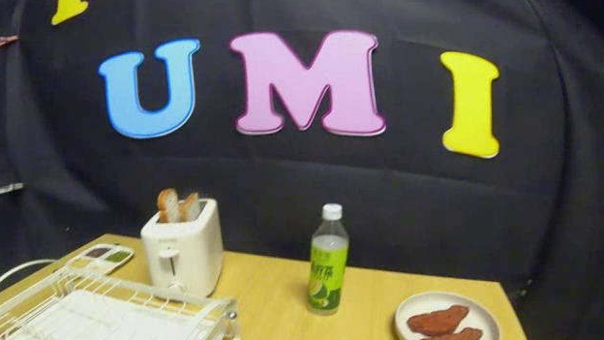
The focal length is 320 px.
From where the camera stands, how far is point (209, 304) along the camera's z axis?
40.3cm

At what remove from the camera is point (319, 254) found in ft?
1.594

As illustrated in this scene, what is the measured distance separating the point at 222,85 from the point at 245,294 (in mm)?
564

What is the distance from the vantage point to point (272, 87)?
2.436 feet

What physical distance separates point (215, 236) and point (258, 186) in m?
0.214

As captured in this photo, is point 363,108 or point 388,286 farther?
point 363,108

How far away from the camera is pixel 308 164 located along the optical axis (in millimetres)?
762

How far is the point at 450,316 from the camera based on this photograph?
1.508 ft

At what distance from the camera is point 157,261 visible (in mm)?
490

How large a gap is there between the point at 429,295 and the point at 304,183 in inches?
16.10

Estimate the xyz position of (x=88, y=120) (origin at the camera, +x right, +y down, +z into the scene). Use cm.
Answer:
(-62.3, -21.5, 80.8)

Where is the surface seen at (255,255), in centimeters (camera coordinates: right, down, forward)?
(-11.2, 23.8, 74.4)

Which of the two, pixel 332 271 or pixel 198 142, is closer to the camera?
pixel 332 271

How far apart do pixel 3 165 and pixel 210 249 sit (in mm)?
919

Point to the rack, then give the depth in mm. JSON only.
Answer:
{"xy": [98, 335], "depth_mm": 374}

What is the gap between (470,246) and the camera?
0.742 meters

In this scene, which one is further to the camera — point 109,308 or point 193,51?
point 193,51

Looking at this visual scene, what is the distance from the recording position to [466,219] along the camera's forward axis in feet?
2.414
